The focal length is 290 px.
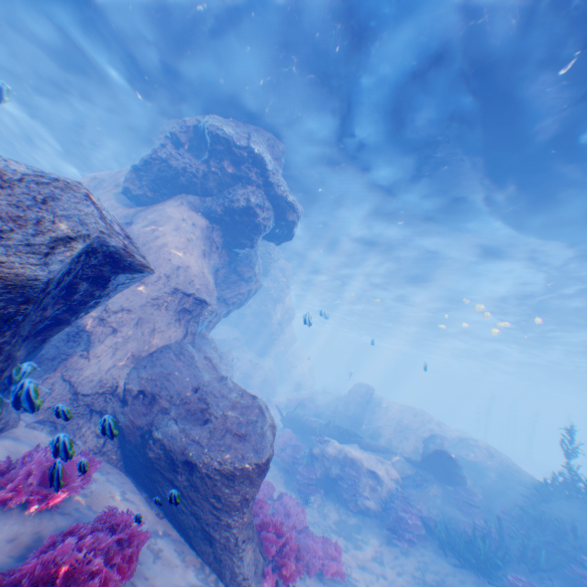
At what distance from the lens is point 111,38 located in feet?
33.9

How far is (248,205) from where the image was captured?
10.9 meters

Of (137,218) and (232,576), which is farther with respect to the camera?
(137,218)

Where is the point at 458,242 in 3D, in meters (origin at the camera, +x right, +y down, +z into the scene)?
(9.24, -2.86, 16.47)

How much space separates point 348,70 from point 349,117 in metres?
1.74

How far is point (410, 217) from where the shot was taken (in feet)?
50.9

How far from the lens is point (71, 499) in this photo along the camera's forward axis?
4.50 metres

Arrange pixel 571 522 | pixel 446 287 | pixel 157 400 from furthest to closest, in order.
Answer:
pixel 446 287, pixel 571 522, pixel 157 400

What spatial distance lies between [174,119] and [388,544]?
19.6 metres

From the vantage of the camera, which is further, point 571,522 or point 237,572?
point 571,522

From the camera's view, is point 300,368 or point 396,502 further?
point 300,368

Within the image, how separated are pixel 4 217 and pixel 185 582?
5532mm

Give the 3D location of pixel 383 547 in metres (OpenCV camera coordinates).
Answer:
(3.30, 9.28, 10.73)

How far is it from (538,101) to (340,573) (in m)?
14.2

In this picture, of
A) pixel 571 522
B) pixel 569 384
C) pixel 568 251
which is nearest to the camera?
pixel 571 522

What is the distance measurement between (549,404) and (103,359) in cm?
10678

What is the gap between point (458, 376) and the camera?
78.3 meters

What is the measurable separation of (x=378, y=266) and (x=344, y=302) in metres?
14.1

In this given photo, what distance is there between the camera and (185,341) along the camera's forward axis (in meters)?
8.80

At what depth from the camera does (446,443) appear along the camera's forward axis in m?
17.8

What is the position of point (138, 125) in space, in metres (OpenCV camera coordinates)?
(-7.65, -8.33, 14.52)

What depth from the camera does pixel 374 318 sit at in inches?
1601

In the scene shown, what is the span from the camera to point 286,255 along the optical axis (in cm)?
2638
